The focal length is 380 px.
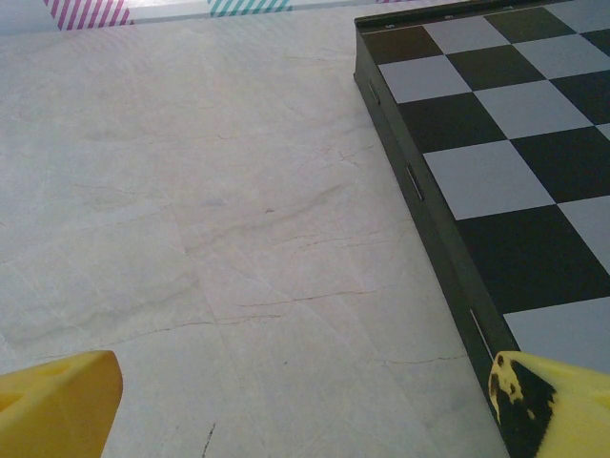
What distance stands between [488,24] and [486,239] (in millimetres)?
174

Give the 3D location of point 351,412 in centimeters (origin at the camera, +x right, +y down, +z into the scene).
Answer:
(2.0, 7.1, 14.4)

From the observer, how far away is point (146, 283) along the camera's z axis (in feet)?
0.622

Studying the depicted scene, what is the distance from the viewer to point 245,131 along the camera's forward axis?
0.848ft

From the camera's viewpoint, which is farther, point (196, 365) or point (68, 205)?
point (68, 205)

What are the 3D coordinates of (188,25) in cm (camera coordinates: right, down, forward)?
(-11.3, -20.7, 37.5)

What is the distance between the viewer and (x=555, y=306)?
0.394ft

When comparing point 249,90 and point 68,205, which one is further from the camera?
point 249,90

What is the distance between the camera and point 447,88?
0.198m

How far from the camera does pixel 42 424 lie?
0.067m

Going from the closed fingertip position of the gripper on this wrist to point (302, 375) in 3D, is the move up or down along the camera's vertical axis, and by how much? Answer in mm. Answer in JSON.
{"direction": "down", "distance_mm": 25}

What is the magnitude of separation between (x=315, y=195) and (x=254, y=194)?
3.6 centimetres

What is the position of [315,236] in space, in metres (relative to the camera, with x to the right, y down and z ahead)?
(0.008, 0.003, 0.198)

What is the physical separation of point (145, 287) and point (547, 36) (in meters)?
0.269

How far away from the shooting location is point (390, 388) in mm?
149

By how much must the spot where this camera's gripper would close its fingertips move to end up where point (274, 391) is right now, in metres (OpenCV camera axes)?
(-0.012, 0.030, 0.059)

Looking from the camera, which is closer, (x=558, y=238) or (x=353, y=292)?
(x=558, y=238)

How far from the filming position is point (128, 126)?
0.905 ft

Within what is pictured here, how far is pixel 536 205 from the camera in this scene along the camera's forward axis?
146 mm

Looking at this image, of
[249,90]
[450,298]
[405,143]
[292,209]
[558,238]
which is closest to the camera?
[558,238]

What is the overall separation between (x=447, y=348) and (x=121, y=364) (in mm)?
142

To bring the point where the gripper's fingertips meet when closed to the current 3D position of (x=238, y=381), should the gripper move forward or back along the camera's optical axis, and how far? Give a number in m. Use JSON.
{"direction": "forward", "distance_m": 0.063}

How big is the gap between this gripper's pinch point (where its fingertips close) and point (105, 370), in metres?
0.047

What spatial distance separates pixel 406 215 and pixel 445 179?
0.045 meters

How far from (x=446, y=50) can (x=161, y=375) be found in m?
0.233

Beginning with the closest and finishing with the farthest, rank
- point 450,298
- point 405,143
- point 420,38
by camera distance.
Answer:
point 450,298, point 405,143, point 420,38

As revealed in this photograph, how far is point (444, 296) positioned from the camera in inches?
6.69
